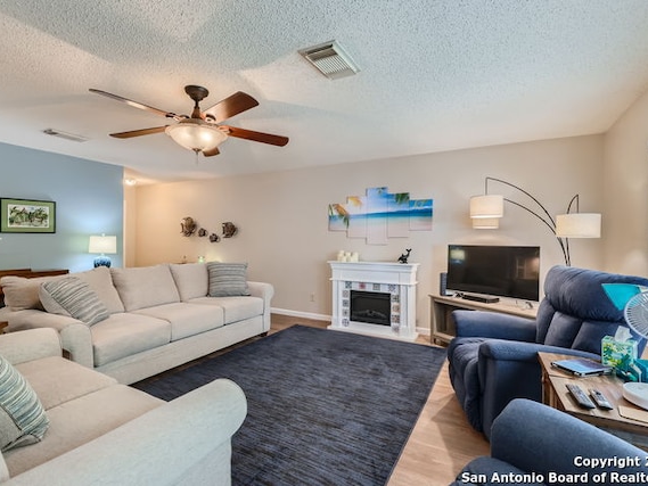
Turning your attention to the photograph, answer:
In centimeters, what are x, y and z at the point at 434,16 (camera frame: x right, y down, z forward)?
(56, -115, 172)

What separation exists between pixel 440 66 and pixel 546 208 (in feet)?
8.04

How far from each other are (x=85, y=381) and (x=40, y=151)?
13.3 feet

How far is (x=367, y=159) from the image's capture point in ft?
15.7

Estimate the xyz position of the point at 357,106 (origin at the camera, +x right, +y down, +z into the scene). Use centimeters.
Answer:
(28, -116, 286)

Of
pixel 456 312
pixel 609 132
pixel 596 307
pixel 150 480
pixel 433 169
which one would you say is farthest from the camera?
pixel 433 169

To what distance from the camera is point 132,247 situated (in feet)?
23.1

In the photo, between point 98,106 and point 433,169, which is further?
point 433,169

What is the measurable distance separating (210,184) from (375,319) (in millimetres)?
3850

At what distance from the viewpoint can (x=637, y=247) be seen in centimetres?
274

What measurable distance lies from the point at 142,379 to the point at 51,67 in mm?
2410

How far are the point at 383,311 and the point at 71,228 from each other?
446cm

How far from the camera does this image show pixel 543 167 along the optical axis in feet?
12.5

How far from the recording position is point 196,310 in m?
3.34

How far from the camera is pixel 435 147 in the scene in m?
4.13

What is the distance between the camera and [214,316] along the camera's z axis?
3426 mm

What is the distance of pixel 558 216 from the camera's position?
3.13 m

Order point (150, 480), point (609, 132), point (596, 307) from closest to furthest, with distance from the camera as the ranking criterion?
point (150, 480) → point (596, 307) → point (609, 132)

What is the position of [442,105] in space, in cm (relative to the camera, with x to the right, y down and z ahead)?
(99, -116, 284)

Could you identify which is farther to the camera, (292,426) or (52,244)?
(52,244)

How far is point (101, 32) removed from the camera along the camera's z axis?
1.83 m

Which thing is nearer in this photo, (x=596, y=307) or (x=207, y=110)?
(x=596, y=307)

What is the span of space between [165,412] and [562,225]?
3.43 metres
